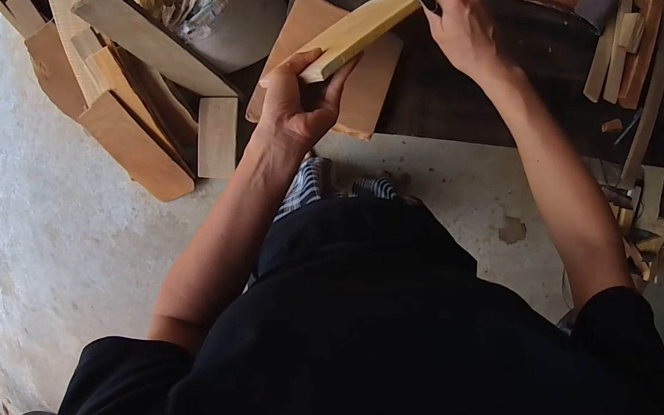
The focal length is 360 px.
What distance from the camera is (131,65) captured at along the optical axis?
0.89 metres

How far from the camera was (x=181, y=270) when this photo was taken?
31.0 centimetres

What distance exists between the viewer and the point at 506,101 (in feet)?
1.01

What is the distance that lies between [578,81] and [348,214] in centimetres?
53.7

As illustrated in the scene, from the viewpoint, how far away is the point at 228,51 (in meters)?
0.92

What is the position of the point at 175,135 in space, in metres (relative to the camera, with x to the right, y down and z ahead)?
(-0.556, -0.238, 1.151)

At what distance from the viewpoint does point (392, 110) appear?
0.55 meters

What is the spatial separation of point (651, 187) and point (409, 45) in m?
1.62

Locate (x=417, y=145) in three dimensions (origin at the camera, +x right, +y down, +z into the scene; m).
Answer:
(0.317, -0.228, 1.285)

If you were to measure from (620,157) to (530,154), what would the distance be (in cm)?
50.6

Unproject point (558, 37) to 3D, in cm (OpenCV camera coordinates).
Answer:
(43.0, -31.1, 51.6)

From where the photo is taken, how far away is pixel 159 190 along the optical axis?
1.21 m

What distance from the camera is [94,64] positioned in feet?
2.74

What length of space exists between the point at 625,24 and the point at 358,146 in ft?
3.20

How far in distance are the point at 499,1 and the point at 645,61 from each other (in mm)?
367

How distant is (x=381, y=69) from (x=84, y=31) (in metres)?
0.89

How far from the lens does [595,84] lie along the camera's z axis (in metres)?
0.52

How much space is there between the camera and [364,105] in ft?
1.74
